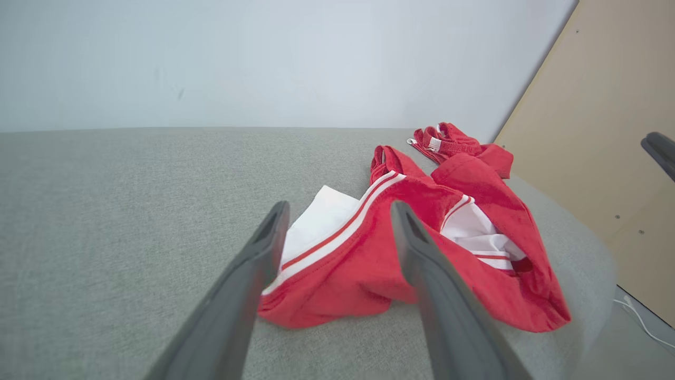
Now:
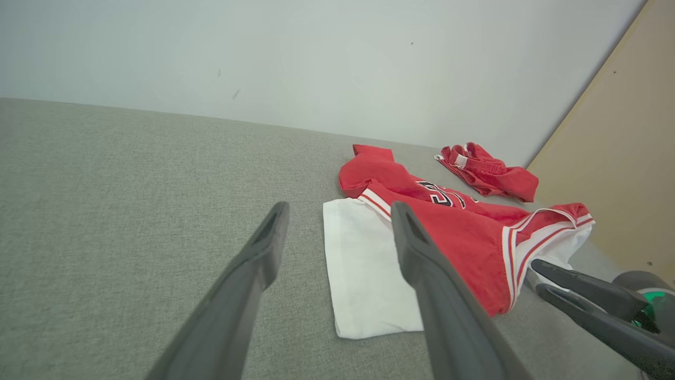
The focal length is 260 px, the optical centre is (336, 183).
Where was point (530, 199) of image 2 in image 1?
[507, 176]
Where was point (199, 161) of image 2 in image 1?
[138, 192]
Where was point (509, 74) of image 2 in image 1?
[475, 43]
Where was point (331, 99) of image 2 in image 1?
[292, 88]
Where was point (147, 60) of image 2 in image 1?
[69, 69]
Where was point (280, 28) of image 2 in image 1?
[222, 15]
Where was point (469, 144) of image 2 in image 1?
[441, 124]
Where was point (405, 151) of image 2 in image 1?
[376, 139]
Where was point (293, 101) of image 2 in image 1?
[250, 95]
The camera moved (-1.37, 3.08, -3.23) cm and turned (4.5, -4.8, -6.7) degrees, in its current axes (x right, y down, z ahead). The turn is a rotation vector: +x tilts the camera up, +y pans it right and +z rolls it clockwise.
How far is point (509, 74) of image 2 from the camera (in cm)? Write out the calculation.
Match in image 1: (475, 43)
Lens distortion: small
Corrected for the turn = (475, 43) rotated by (-4.5, 4.8, 6.7) degrees = (513, 80)
Parallax in y = 80 - 74 = 6 px, too small to triangulate
Estimated depth ≈ 77.1 cm
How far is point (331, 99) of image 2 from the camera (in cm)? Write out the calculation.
Match in image 1: (292, 88)
Lens distortion: small
Corrected for the turn = (292, 88) rotated by (-4.5, 4.8, 6.7) degrees = (325, 108)
Parallax in y = 108 - 99 = 9 px, too small to triangulate
Estimated depth ≈ 59.7 cm
